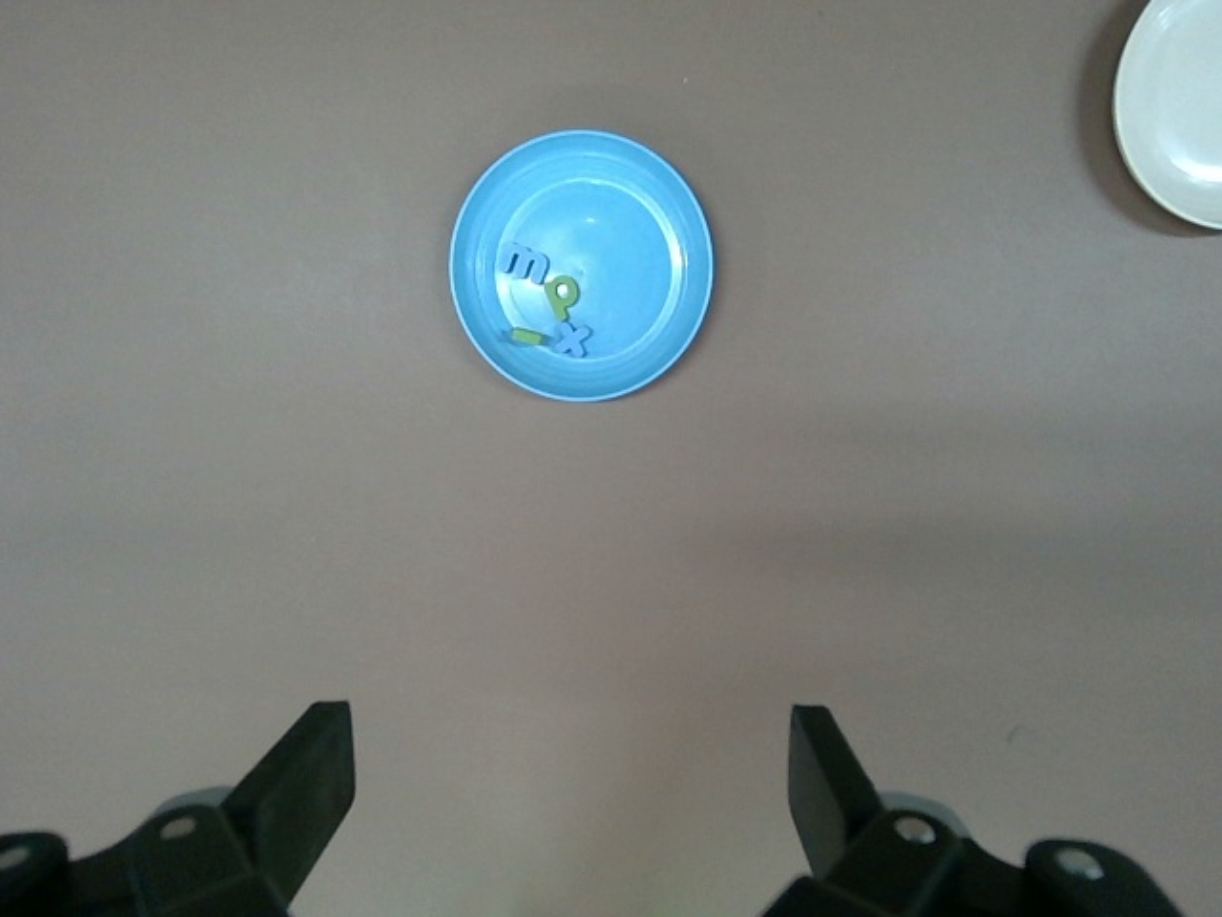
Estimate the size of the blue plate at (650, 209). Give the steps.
Actual size ≈ 20.0 cm
Edge pixels: (582, 130), (582, 402)
Size in the image = 402 - 130 = 272 px
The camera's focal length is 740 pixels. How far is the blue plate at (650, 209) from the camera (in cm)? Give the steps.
Distance = focal length · actual size / size in the image = 740 · 20.0 / 272 = 54.4 cm
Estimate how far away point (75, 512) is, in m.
0.624
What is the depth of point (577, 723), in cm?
63.9
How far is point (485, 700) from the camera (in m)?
0.639
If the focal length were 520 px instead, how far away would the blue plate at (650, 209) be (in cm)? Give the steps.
Distance = focal length · actual size / size in the image = 520 · 20.0 / 272 = 38.2 cm
